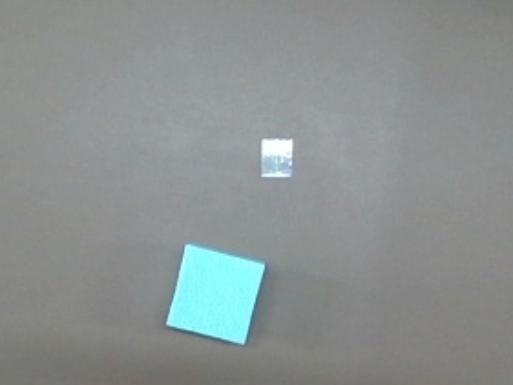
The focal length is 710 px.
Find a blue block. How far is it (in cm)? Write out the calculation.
Position in the image: (216, 291)
Endpoints: (206, 334), (225, 254)
Apparent size = √((225 − 206)² + (334 − 254)²) = 82 px
Real size ≈ 5.9 cm
Distance = focal length × real size / apparent size = 710 × 5.9 / 82 = 51.1 cm
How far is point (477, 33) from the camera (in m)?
0.545
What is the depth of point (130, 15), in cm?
54.1
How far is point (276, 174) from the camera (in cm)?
55.6
